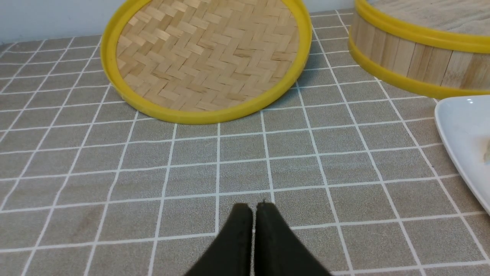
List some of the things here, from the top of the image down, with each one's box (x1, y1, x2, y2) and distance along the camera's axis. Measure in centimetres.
round woven bamboo tray: [101, 0, 312, 124]; 44.3 cm
round woven bamboo tray: [349, 0, 490, 99]; 36.8 cm
white plate: [435, 95, 490, 214]; 33.0 cm

